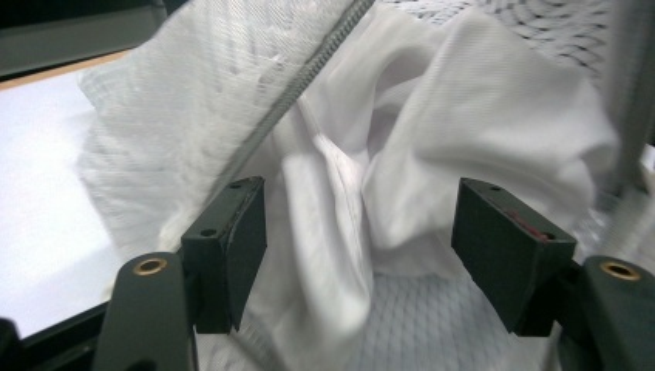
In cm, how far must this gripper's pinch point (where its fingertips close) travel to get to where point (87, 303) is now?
14.7

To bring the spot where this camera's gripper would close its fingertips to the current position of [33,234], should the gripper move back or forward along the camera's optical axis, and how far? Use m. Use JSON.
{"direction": "forward", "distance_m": 0.082}

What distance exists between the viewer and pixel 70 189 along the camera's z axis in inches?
8.79

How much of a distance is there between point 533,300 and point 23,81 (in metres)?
0.464

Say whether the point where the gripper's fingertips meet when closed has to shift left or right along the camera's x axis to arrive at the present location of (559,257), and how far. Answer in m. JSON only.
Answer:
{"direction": "right", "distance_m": 0.038}

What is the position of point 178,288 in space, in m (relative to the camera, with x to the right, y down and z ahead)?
(-0.027, 0.018, 0.060)

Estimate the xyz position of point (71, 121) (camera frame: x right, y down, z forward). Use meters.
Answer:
(-0.219, -0.055, 0.284)

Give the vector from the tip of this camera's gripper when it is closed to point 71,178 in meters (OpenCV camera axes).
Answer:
(-0.187, -0.013, 0.117)

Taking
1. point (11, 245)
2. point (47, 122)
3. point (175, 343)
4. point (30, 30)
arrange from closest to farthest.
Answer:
point (175, 343) → point (11, 245) → point (47, 122) → point (30, 30)

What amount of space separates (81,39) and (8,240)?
1.514 metres

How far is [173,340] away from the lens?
0.049 m

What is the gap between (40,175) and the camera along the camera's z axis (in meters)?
0.233

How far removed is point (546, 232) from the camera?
71mm

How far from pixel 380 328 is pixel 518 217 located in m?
0.105

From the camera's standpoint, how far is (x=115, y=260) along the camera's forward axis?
18.4 centimetres

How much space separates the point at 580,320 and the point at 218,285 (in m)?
0.070

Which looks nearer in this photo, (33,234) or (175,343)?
(175,343)

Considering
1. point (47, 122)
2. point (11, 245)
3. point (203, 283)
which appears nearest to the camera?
point (203, 283)

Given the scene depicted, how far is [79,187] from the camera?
0.735ft

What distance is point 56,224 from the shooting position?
0.201 meters

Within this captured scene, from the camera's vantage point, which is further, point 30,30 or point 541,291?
point 30,30

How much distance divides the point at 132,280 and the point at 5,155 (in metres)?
0.280

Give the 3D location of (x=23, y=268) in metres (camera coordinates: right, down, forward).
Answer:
(-0.163, 0.044, 0.179)

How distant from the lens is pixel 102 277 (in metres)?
0.176

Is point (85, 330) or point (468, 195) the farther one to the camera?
point (468, 195)

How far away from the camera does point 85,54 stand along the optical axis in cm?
135.3
